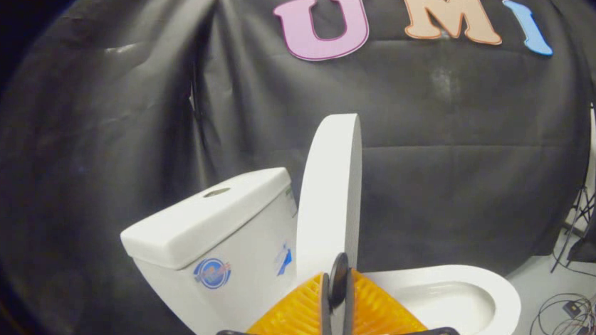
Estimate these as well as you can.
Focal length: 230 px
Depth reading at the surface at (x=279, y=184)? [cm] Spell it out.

forty-two centimetres

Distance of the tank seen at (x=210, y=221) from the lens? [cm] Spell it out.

twenty-four centimetres

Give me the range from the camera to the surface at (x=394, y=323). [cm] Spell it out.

seven centimetres

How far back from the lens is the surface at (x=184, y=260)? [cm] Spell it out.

nineteen centimetres

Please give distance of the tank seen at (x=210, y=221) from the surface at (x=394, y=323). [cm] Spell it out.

twenty-one centimetres

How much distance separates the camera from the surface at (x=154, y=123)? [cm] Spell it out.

fifty-two centimetres

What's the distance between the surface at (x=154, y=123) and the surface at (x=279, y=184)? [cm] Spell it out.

forty centimetres

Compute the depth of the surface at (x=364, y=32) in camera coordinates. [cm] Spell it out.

fifty-nine centimetres

